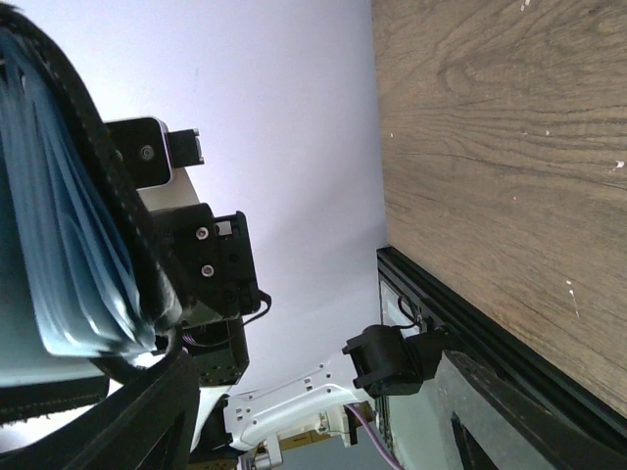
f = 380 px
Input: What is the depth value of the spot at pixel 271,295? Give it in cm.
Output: approx. 79.9 centimeters
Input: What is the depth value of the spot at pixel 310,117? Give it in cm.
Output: approx. 71.0 centimeters
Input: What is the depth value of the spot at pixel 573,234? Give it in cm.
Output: approx. 31.3 centimeters
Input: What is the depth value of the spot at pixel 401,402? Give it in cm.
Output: approx. 84.1 centimeters
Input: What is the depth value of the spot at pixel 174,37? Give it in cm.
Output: approx. 62.7 centimeters
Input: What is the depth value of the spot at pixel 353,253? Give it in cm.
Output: approx. 80.9 centimeters
